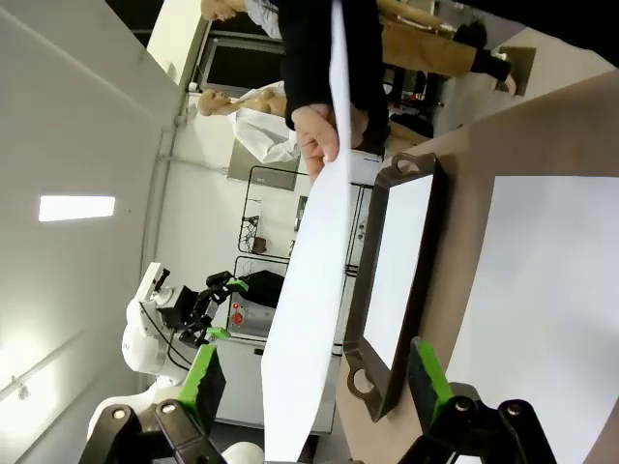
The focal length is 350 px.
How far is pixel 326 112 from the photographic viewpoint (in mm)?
331

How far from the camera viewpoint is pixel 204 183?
168.03 inches

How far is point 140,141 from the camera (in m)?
3.317

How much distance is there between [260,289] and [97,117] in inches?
109.11

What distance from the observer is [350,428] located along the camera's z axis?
0.649m

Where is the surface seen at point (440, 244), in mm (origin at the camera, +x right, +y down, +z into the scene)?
(166, 1, 431)

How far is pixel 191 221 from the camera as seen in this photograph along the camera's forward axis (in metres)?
4.303

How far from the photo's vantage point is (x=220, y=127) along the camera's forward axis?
13.841 feet

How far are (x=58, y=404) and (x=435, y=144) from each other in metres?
3.180

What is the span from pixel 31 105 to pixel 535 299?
7.849 feet

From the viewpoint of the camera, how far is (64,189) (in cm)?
210.1

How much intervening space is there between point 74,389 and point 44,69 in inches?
102.59

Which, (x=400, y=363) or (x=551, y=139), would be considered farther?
(x=400, y=363)

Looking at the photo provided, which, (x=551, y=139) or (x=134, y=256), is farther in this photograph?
(x=134, y=256)

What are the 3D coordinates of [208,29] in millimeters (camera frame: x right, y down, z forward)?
(-1399, -2883, 3946)

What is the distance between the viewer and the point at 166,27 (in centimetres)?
359.7

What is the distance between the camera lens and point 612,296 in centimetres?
15.9

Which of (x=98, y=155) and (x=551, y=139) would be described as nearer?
(x=551, y=139)

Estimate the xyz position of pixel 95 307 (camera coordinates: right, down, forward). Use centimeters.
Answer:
(-207.2, 61.7, 285.0)

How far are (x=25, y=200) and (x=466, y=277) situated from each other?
2369 mm

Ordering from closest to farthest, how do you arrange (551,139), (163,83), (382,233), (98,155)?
(551,139), (382,233), (98,155), (163,83)

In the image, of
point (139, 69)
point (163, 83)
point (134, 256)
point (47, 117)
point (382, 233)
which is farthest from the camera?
point (134, 256)

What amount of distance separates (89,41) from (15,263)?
1591 millimetres
